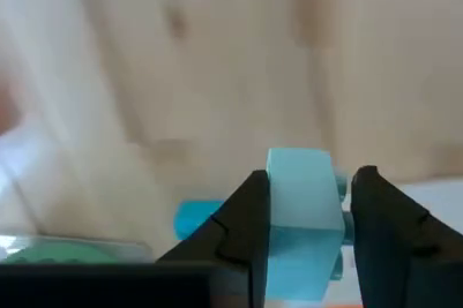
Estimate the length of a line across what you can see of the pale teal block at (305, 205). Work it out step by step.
Real size ≈ 4.3 cm
Endpoints: (305, 300), (306, 149)
Apparent size = √((306 - 305)² + (300 - 149)²) = 151 px
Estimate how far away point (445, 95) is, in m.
0.199
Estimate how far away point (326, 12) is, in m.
0.184
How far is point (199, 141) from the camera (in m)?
0.224
